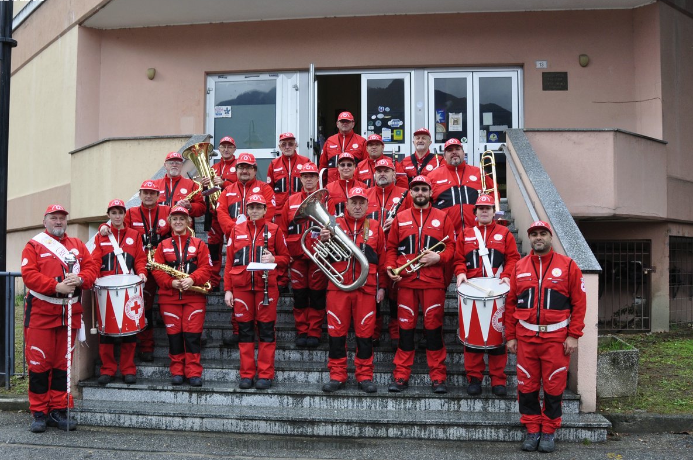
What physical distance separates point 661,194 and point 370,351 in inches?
300

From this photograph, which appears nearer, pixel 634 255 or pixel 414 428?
pixel 414 428

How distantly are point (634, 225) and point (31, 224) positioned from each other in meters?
13.0

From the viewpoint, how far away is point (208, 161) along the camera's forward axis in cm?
940

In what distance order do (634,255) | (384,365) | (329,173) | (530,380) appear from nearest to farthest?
(530,380) < (384,365) < (329,173) < (634,255)

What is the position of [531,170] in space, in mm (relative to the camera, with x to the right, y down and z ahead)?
(2425, -768, 8407)

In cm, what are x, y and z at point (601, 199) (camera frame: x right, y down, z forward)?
(417, -50, 1053)

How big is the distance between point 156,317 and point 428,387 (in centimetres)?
354

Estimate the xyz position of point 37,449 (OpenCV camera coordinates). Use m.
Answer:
(-2.82, 2.01, 5.51)

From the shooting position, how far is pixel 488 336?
6091 millimetres

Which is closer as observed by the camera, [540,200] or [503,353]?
[503,353]

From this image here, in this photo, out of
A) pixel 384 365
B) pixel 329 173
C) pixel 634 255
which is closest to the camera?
pixel 384 365

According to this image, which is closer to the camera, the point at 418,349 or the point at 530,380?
the point at 530,380

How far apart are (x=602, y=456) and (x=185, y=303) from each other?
4.25m

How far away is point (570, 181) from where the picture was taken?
10.5 metres

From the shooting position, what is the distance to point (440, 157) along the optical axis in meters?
8.80

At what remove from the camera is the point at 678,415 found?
20.8 feet

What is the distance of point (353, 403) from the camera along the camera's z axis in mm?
6258

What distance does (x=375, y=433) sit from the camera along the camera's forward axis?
5893 mm

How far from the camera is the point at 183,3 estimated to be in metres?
12.0

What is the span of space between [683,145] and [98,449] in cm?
1169

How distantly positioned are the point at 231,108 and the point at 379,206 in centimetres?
644

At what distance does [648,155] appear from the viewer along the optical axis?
1128cm
